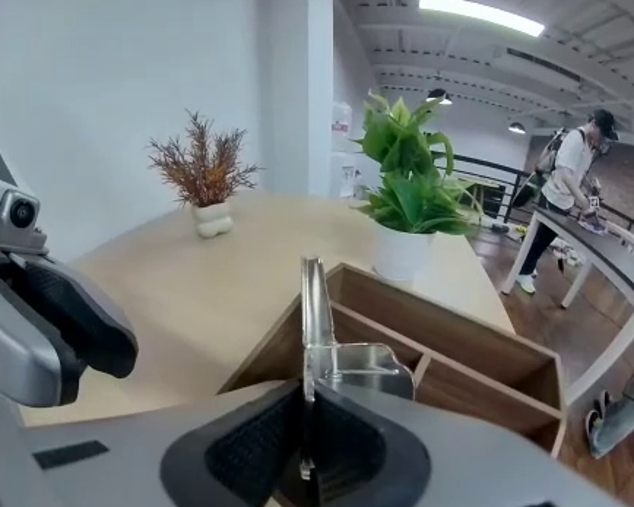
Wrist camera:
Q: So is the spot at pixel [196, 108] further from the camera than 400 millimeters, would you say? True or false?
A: true
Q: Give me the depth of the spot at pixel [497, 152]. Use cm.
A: 419.0 centimeters
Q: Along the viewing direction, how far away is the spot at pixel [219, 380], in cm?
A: 20.3 centimeters
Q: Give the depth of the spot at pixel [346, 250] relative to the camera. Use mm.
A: 478 millimeters
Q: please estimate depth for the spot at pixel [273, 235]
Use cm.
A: 54.0 centimeters
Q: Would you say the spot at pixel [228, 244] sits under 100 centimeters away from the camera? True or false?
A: true
